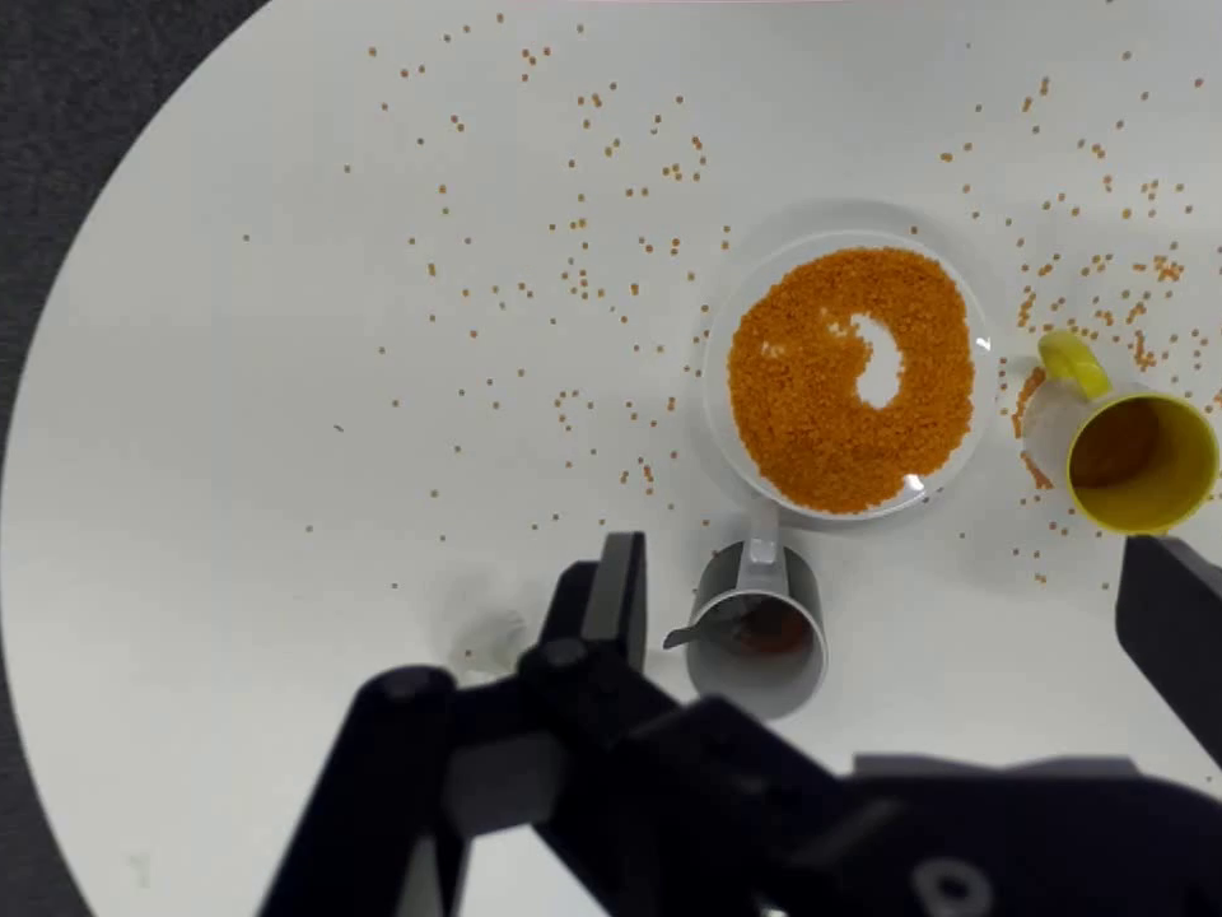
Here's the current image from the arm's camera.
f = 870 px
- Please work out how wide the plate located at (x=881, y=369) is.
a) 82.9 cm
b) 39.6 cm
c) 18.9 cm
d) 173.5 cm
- c
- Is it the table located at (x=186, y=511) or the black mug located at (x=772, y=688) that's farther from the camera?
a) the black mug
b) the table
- b
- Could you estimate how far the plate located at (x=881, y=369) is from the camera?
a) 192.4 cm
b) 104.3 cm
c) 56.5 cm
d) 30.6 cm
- c
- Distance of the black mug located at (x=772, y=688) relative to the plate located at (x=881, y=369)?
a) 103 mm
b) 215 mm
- b
